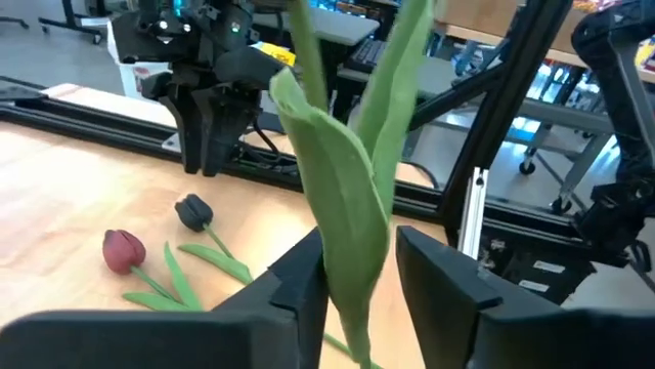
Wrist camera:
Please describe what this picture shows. A robot gripper holds a green plant stem with leaves above a wooden table on which tulips are lying, with robotic equipment and desks in the background.
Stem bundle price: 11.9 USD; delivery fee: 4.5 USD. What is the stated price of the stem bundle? 11.9 USD
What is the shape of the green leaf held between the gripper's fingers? It is long and narrow, tapering towards its ends.
Pick the farther one: pixel <57, 105> or the broad leaf at pixel <343, 205>. Pixel <57, 105> is farther.
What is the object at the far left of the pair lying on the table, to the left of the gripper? A dark red tulip
Tell me how far into the scene pixel <211, 131> sits, measured from the camera. Roughly is fine. It's roughly 294 mm from the lens.
